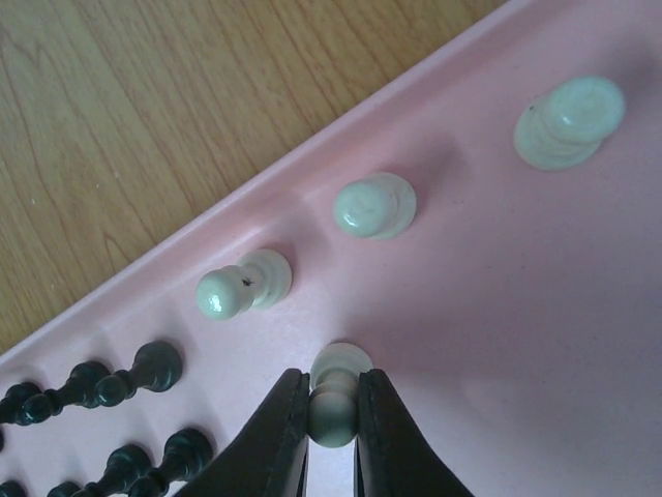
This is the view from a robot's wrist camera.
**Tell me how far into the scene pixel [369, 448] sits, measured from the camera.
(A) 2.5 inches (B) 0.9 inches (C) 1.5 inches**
(A)

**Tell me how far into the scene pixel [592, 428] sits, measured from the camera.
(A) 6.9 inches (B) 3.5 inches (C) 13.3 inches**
(B)

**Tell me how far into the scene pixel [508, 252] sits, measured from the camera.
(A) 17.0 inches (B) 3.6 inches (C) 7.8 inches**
(B)

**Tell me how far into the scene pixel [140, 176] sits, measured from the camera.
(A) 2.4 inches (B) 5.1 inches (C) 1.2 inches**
(B)

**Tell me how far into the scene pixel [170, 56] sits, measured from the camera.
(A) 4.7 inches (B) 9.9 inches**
(A)

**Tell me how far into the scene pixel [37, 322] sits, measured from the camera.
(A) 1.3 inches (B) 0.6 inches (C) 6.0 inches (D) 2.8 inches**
(C)

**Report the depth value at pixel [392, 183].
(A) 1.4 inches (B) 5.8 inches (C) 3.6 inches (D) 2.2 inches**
(C)

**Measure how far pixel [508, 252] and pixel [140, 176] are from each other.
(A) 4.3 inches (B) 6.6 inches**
(A)

